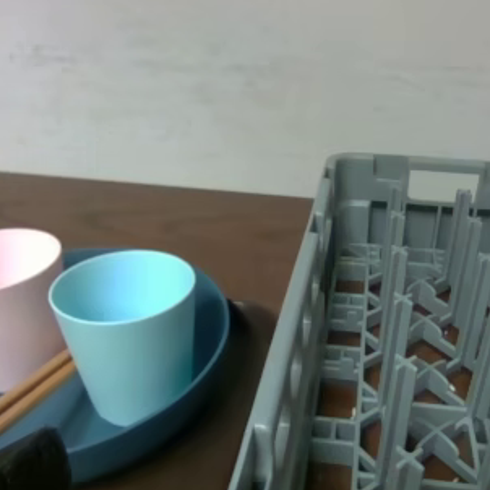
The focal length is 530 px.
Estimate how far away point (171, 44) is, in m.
0.553
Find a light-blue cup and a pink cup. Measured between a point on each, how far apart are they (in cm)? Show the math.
Light-blue cup: pixel (120, 297), depth ≈ 31.4 cm
Pink cup: pixel (8, 348), depth ≈ 30.0 cm
Offset in the image plane ≈ 6.6 cm
Depth offset = 31.4 − 30.0 = 1.4 cm
Total distance = √(offset in the image plane² + depth offset²) = √(6.6² + 1.4²) = 6.7 cm
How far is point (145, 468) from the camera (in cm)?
28.7
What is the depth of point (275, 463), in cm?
19.5
